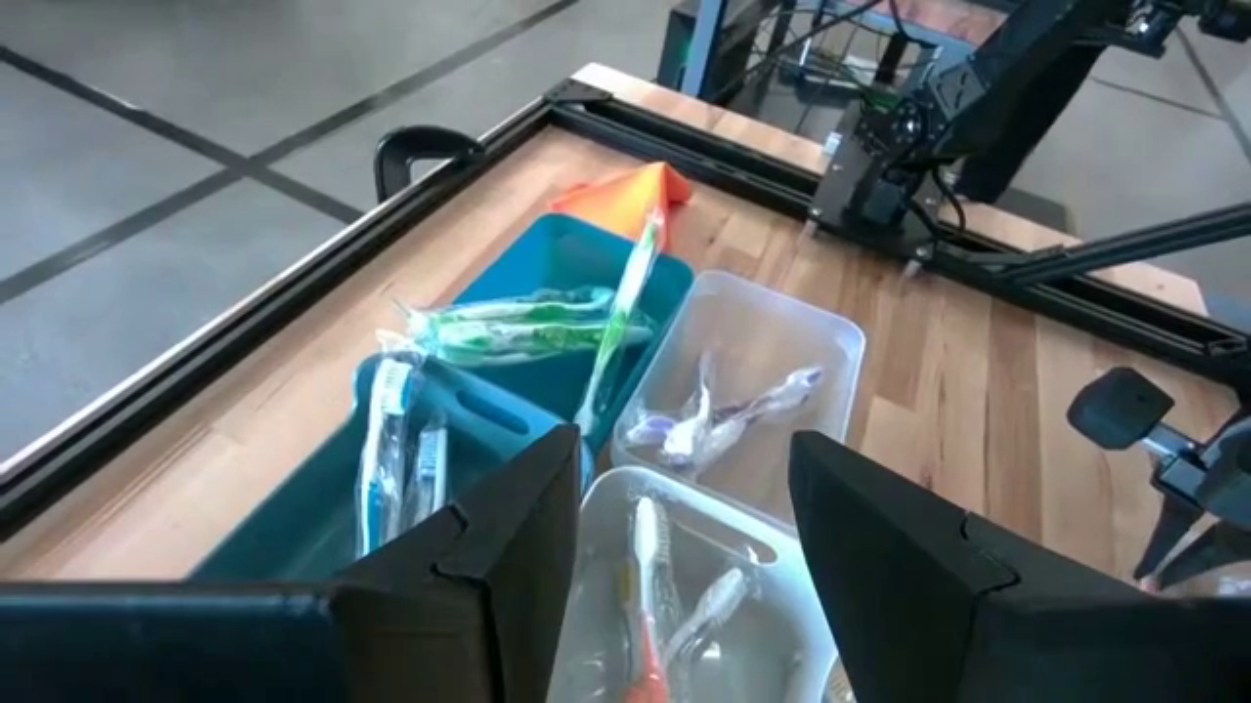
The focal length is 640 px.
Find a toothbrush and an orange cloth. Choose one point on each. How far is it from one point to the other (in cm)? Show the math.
Toothbrush: at (724, 596), depth ≈ 31.8 cm
Orange cloth: at (610, 204), depth ≈ 52.4 cm
Difference in the image plane ≈ 25.5 cm
Depth difference = 52.4 − 31.8 = 20.6 cm
Total distance = √(difference in the image plane² + depth difference²) = √(25.5² + 20.6²) = 32.8 cm
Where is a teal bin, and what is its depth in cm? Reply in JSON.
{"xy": [567, 254], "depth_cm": 49.8}
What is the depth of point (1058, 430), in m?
0.506
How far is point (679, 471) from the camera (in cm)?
33.3
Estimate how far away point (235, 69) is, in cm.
237.9
